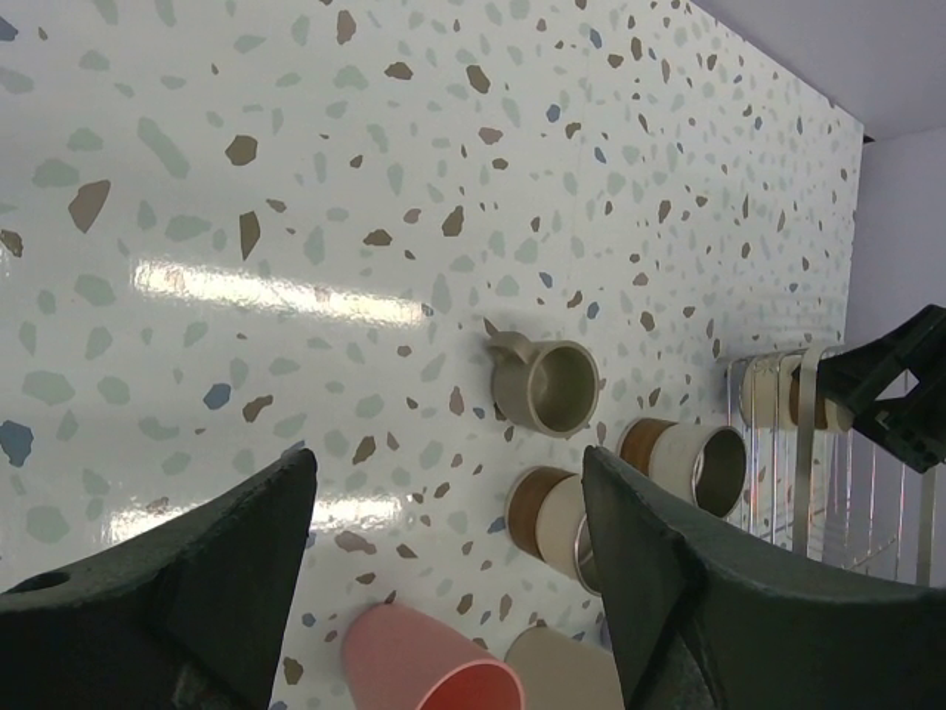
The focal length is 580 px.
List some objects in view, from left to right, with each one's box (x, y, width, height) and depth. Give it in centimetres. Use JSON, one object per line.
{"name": "pink cup", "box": [343, 604, 182, 106], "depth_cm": 31.3}
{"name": "beige cup", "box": [488, 331, 111, 107], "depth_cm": 43.6}
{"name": "beige cup", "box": [506, 627, 119, 83], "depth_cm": 40.9}
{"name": "beige cup", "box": [506, 466, 68, 93], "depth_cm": 41.9}
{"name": "white and brown cup", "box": [507, 467, 93, 129], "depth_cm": 40.0}
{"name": "white and brown cup", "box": [618, 419, 128, 99], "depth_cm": 50.6}
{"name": "white wire rack", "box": [726, 351, 213, 235], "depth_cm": 76.8}

